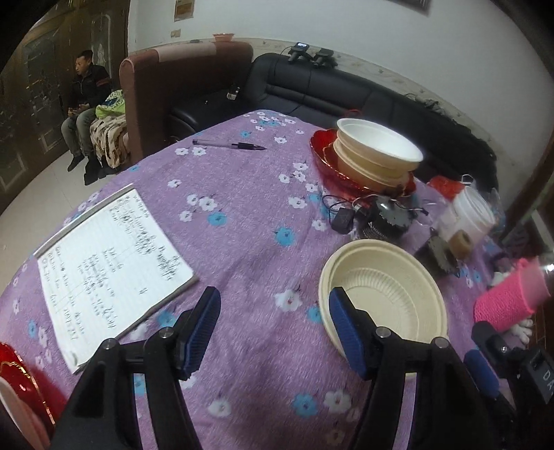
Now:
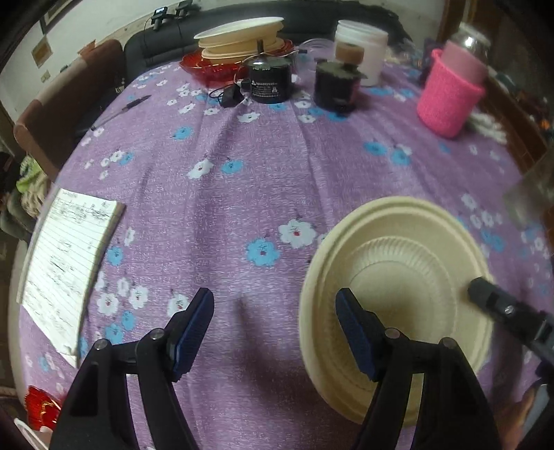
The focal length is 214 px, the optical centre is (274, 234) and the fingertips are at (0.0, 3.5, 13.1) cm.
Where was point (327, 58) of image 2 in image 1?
[439, 231]
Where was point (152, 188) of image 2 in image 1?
[235, 286]
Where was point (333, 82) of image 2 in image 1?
[433, 262]
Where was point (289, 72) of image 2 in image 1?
[405, 231]
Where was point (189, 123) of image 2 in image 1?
[295, 227]
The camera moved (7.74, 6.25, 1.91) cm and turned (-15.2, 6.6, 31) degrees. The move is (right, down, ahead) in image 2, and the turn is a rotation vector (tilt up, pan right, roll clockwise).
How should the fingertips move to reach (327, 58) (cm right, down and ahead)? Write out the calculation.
In image 1: (439, 231)
Lens distortion: too large to triangulate
Depth by eye ~ 19.1 cm
Right of the camera ~ 6.5 cm
Down from the camera ~ -21.7 cm
Offset = (right, down, depth) - fingertips = (6.5, -21.7, 19.1) - (0.0, 3.5, 13.1) = (6.5, -25.2, 6.0) cm
Between the fingers? no
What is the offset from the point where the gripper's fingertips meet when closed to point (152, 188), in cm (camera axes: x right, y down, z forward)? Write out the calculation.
In image 1: (235, 286)
Lens distortion: too large to triangulate
Depth by eye ~ 18.2 cm
Right of the camera ~ -12.1 cm
Down from the camera ~ -4.5 cm
Offset = (right, down, depth) - fingertips = (-12.1, -4.5, 18.2) - (0.0, 3.5, 13.1) = (-12.1, -8.0, 5.1) cm
Between the fingers? no
